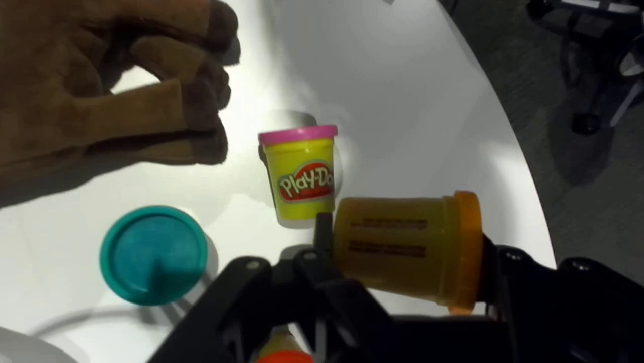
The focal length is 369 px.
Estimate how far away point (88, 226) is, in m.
0.23
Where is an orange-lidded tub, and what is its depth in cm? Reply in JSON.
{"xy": [396, 247], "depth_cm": 13.9}
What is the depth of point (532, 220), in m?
0.30
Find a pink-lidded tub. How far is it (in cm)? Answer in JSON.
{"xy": [303, 177], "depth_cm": 21.7}
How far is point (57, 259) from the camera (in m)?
0.22
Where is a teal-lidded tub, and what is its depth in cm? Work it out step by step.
Pixel: (153, 255)
Opposite edges: (153, 205), (153, 305)
Size in pixels = 305 - 205 = 100 px
Real size: about 5.0 cm
Distance = focal length * real size / size in pixels = 369 * 5.0 / 100 = 18.4 cm
